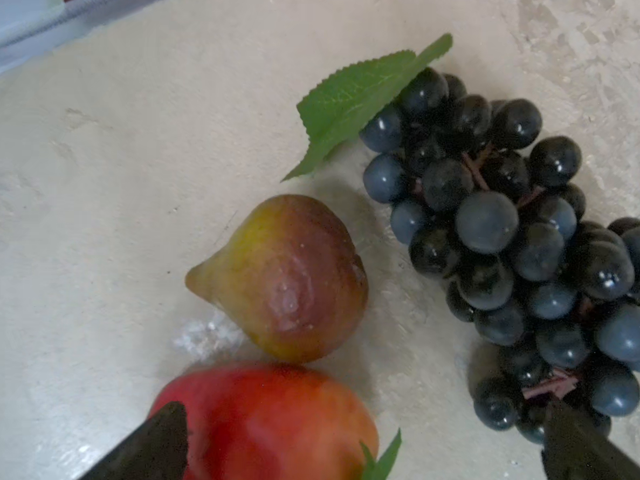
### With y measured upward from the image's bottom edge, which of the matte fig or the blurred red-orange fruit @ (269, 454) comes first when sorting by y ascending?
the blurred red-orange fruit

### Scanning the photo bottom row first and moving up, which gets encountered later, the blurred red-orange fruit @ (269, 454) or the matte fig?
the matte fig

